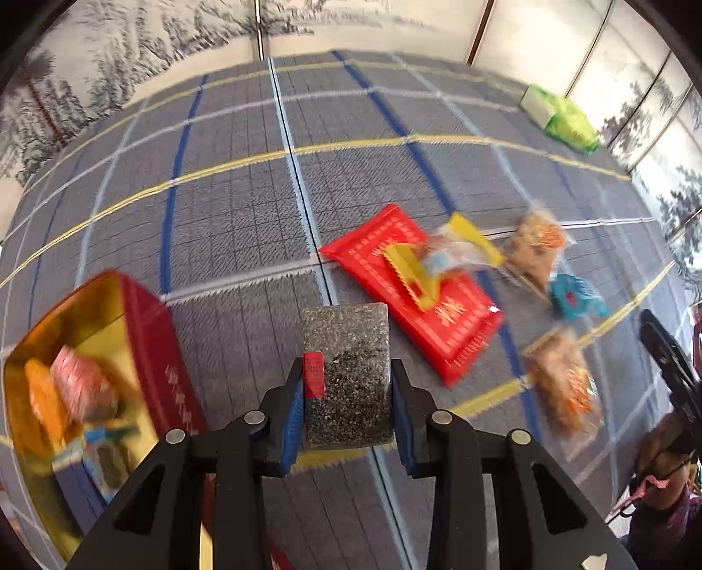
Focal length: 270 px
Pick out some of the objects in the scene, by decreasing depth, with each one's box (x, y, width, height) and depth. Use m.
1. red snack packet: [320, 204, 182, 182], 0.140 m
2. yellow wrapped candy: [383, 212, 122, 99], 0.135 m
3. clear wrapped snack: [302, 303, 91, 146], 0.101 m

